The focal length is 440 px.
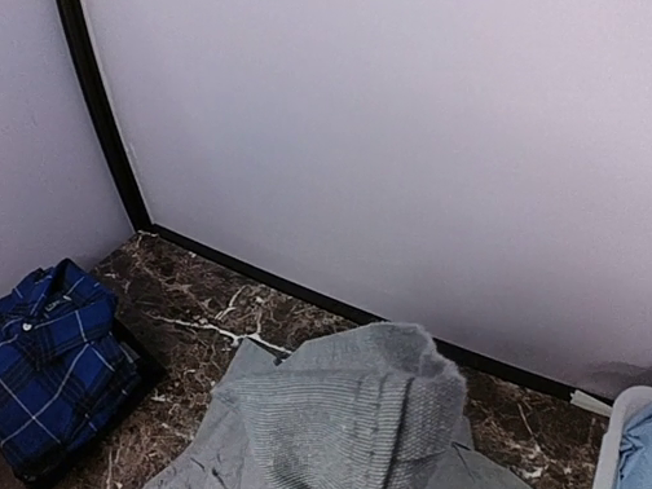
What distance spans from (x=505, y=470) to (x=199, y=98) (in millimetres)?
568

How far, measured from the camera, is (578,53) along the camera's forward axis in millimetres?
275

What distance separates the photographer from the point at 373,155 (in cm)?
44.7

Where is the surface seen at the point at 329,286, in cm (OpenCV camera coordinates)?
(0.5, 5.9, 62.6)

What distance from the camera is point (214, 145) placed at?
58.3 centimetres

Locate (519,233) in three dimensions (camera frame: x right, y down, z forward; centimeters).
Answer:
(18.7, -1.0, 40.1)

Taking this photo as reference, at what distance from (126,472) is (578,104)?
1.904 ft

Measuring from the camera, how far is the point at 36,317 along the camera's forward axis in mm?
477

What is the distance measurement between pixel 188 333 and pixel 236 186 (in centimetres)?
21.4

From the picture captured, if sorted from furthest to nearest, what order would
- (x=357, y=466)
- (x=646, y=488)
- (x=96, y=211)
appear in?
(x=96, y=211) > (x=646, y=488) > (x=357, y=466)

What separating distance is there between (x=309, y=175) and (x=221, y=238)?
26.1 centimetres

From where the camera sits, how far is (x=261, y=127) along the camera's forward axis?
51.0 cm

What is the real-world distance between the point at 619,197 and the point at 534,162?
8.2 centimetres

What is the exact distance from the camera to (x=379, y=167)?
451 mm

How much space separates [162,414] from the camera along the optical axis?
1.595ft

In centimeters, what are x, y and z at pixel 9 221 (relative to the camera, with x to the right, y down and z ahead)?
(-51.3, -3.4, 59.3)

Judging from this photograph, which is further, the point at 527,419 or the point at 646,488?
the point at 527,419

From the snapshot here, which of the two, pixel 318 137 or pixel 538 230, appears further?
pixel 318 137

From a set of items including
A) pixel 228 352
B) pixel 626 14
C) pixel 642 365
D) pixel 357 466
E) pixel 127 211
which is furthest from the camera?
pixel 127 211

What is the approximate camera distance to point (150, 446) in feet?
1.486

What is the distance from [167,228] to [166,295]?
0.202 metres

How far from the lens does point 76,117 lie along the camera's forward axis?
2.141ft

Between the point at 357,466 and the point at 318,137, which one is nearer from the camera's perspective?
the point at 357,466
